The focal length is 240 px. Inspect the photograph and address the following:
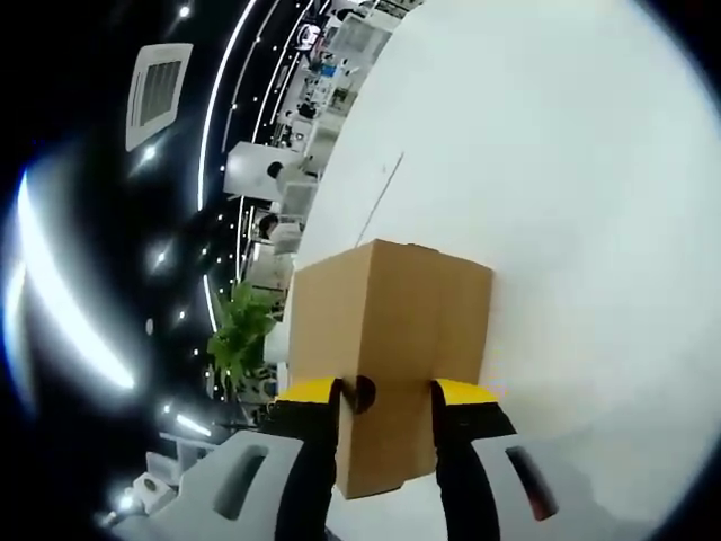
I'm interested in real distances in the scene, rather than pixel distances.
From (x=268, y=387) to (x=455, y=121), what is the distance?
668.7cm

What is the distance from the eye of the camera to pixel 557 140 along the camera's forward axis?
0.332ft

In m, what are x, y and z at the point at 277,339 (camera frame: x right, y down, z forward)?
(-0.328, 0.218, 0.718)

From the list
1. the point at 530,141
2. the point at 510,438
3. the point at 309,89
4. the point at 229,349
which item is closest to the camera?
the point at 510,438

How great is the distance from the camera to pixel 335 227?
21.32 inches

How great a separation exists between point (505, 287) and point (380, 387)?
10.0cm

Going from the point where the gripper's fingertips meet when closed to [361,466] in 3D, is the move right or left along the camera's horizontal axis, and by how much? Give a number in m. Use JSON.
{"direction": "left", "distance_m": 0.020}

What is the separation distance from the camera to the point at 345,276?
0.135 m

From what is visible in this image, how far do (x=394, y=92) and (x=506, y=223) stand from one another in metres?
0.380

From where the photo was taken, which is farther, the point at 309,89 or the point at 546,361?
the point at 309,89

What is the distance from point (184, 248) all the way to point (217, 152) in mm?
2211

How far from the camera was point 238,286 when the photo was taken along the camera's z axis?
2.429ft

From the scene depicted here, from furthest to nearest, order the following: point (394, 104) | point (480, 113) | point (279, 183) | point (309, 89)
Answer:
point (309, 89) > point (279, 183) > point (394, 104) > point (480, 113)

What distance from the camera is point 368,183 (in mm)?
390

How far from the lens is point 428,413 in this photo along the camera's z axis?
11.9cm

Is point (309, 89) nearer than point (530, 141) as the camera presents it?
No

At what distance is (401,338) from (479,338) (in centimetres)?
6.4

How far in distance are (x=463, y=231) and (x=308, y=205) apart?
258.3 centimetres

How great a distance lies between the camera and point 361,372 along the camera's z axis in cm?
10.4

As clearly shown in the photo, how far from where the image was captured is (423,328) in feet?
0.388

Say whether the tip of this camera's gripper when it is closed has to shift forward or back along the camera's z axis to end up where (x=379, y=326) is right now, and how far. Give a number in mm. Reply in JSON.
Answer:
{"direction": "back", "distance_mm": 20}

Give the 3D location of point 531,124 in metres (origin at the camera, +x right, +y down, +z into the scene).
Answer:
(0.113, -0.109, 0.119)

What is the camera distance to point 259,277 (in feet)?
19.534

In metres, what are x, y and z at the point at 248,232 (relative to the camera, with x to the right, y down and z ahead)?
(-3.241, -1.054, 5.318)

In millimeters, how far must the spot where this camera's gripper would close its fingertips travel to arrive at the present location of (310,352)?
93

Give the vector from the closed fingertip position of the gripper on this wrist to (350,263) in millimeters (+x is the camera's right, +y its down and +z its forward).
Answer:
(-25, -62, 3)

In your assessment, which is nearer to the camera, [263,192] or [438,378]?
[438,378]
